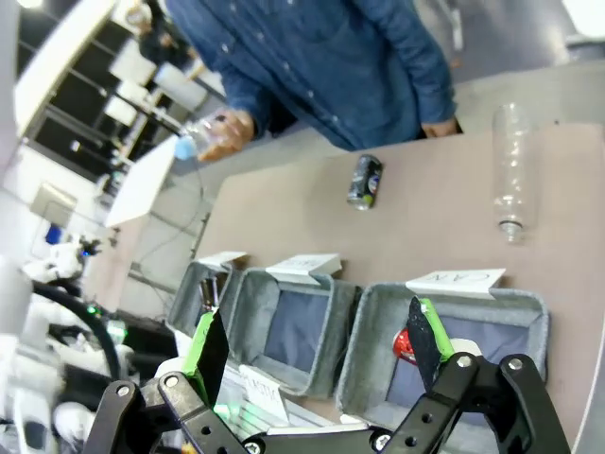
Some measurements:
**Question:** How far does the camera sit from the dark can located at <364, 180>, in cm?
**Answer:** The depth is 72.0 cm.

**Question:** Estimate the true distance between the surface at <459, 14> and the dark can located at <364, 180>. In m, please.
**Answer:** roughly 2.183 m

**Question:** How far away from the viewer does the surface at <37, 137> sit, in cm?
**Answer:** 464.9 cm from the camera.

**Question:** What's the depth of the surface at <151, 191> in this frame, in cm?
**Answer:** Somewhere near 204.6 cm.

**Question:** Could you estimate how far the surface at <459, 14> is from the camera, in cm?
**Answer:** The camera is 197.7 cm from the surface at <459, 14>.

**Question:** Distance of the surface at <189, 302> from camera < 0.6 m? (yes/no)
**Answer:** no

